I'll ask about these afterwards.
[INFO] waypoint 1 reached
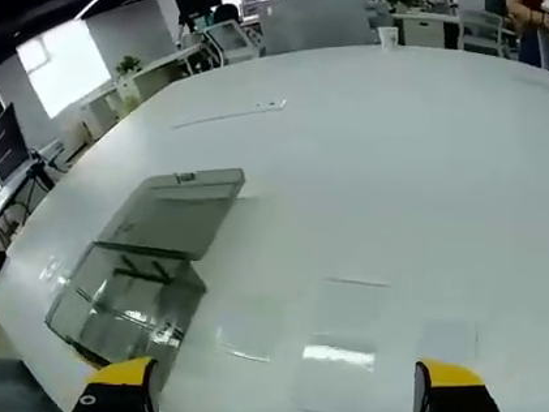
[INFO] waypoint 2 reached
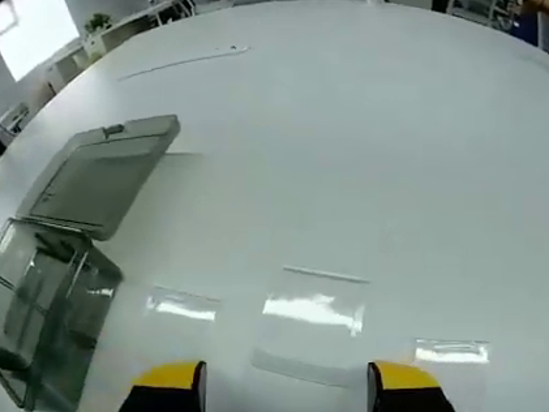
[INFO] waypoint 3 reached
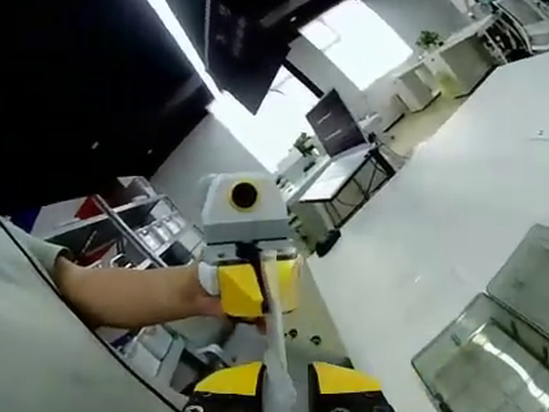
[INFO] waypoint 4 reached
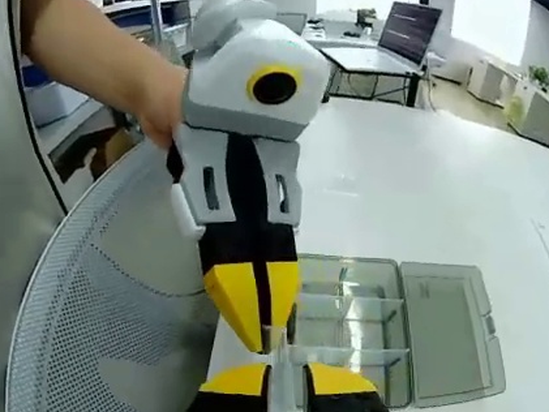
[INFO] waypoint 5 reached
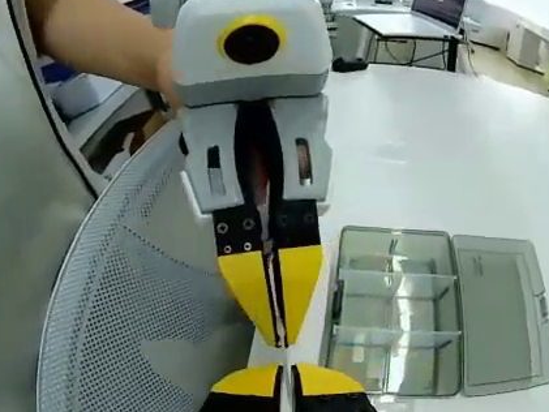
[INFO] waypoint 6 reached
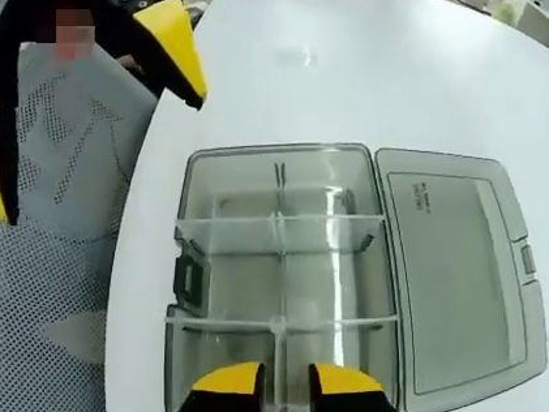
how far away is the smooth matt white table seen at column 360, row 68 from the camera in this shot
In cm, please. 28.7 centimetres
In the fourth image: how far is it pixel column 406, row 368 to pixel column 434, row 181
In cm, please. 38.2 centimetres
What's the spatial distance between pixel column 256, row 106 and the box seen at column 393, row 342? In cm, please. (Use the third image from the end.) 25.6 centimetres
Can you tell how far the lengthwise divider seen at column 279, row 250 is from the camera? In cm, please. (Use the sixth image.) 18.3 centimetres
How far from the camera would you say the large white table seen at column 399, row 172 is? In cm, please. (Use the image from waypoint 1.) 29.4 centimetres
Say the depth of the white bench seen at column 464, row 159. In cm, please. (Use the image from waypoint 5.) 37.2 centimetres
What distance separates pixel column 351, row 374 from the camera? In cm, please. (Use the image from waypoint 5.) 21.1 centimetres
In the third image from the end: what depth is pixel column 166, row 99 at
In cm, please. 18.7 centimetres
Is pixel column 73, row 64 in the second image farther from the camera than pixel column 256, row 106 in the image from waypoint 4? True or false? true
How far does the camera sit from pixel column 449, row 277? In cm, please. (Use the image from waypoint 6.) 13.9 centimetres
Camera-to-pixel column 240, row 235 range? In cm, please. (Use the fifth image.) 12.1 centimetres
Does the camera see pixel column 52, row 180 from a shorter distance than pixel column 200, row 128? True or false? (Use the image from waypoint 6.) true
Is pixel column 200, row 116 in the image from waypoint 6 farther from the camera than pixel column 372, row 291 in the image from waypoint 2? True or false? true
